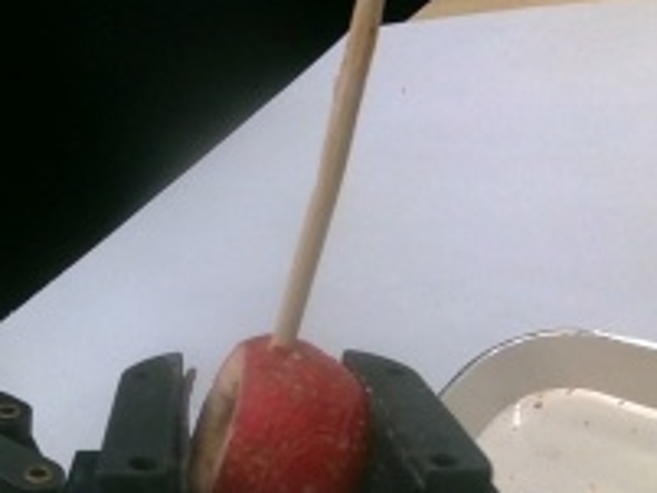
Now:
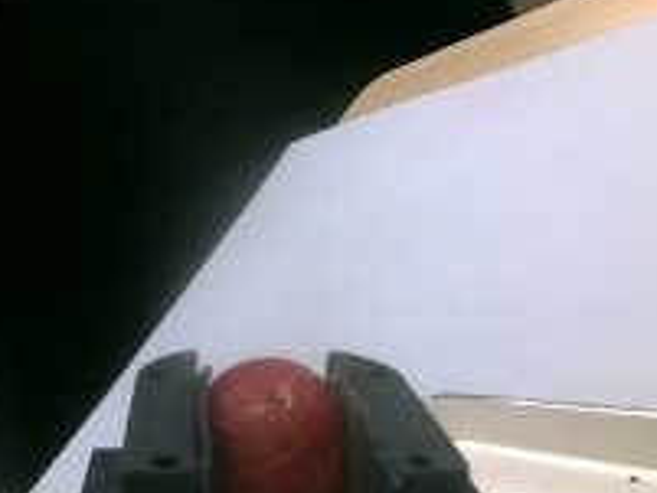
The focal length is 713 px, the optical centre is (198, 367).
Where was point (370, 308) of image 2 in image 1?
[455, 221]
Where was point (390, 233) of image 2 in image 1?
[484, 145]
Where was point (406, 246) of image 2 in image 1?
[507, 162]
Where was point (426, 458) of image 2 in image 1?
on the gripper
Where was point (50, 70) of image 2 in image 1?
out of view
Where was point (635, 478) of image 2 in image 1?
out of view
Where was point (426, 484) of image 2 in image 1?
on the gripper
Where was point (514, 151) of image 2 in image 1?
out of view
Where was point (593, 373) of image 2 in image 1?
out of view
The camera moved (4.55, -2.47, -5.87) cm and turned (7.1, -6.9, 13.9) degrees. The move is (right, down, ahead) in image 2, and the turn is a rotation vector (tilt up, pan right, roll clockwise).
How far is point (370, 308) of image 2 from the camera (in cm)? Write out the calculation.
In image 1: (455, 221)
Lens distortion: small
Corrected for the turn = (455, 221) rotated by (-7.1, 6.9, -13.9) degrees = (515, 237)
Parallax in x = 515 - 370 = 145 px
Pixels from centre = 515 - 198 = 317 px
Depth = (focal length * move right - pixels from centre * move ahead) / parallax = (713 * 4.55 - 317 * (-5.87)) / 145 = (3244.15 - (-1860.79)) / 145 = 5104.94 / 145 = 35.2 cm
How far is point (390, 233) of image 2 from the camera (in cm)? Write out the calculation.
In image 1: (484, 145)
Lens distortion: small
Corrected for the turn = (484, 145) rotated by (-7.1, 6.9, -13.9) degrees = (522, 156)
Parallax in x = 522 - 390 = 132 px
Pixels from centre = 522 - 198 = 324 px
Depth = (focal length * move right - pixels from centre * move ahead) / parallax = (713 * 4.55 - 324 * (-5.87)) / 132 = (3244.15 - (-1901.88)) / 132 = 5146.03 / 132 = 39.0 cm
